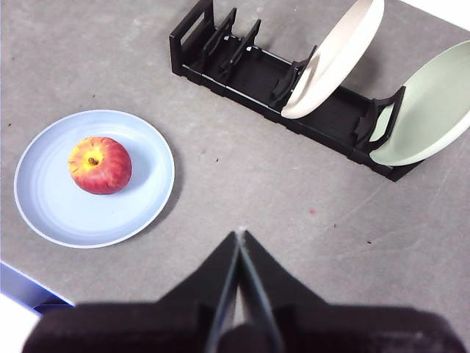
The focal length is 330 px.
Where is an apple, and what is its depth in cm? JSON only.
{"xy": [100, 167], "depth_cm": 40.2}
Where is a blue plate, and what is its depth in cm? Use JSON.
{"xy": [72, 217], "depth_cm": 44.0}
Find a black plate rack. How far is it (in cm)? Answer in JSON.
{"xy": [222, 62], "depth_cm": 56.4}
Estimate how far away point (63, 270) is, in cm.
41.3
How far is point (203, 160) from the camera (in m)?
0.501
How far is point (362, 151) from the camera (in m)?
0.516
